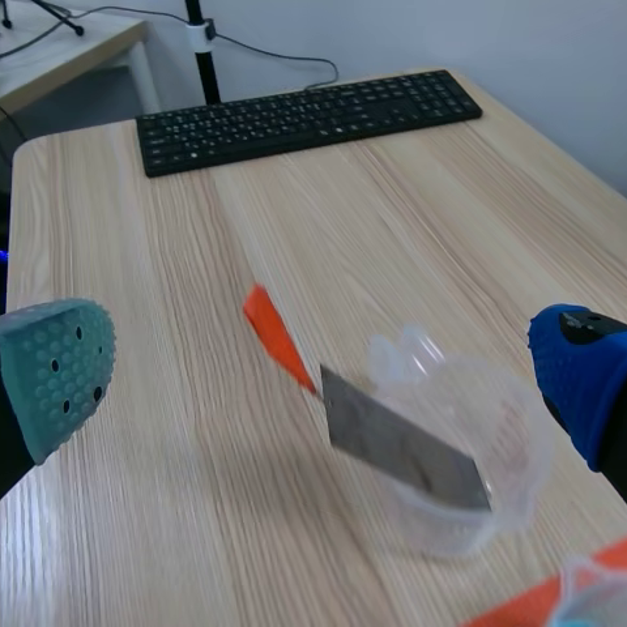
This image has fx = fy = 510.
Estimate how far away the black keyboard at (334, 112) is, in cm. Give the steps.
Real size ≈ 41.8 cm
Edge pixels: (141, 147), (464, 90)
Apparent size = √((464 - 141)² + (147 - 90)²) = 328 px
Distance from the camera = focal length · real size / apparent size = 510 · 41.8 / 328 = 65.0 cm
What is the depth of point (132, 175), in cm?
56.8
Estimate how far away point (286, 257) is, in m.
0.479
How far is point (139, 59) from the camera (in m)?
0.904
